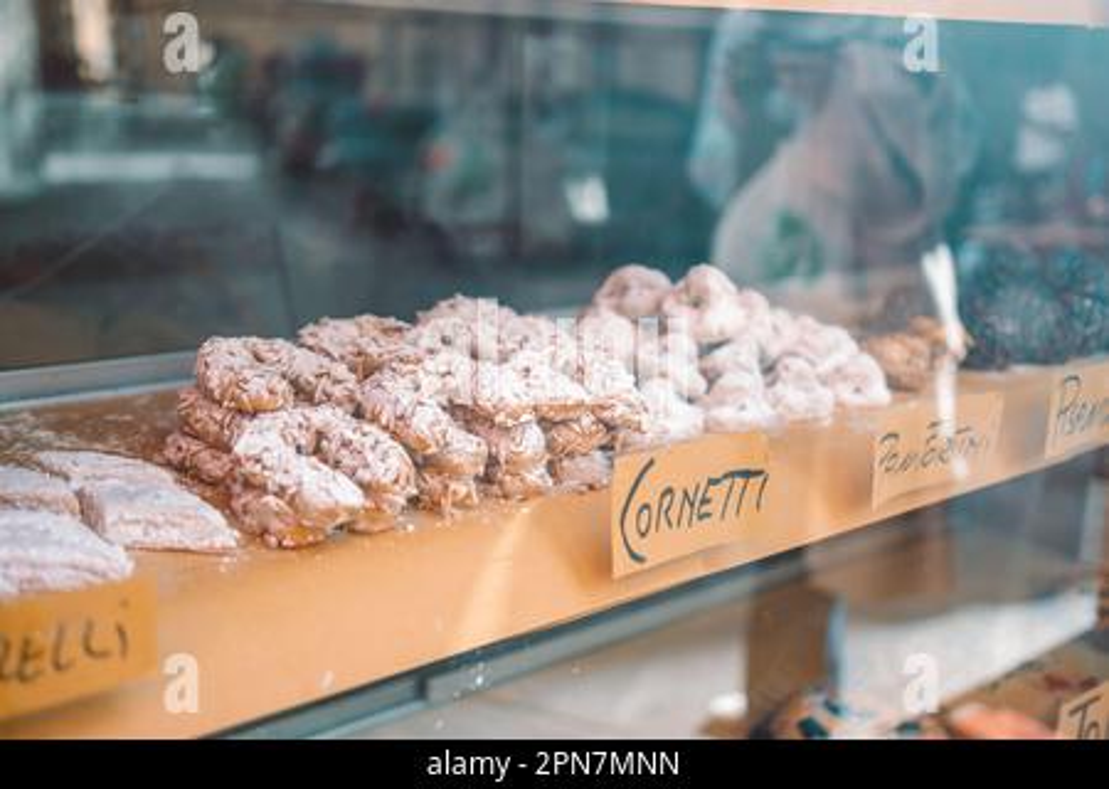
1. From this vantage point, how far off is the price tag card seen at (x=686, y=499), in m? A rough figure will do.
1.2
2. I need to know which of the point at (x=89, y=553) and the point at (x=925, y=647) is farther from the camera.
point at (x=925, y=647)
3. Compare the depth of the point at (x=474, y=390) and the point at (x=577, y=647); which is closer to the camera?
point at (x=474, y=390)
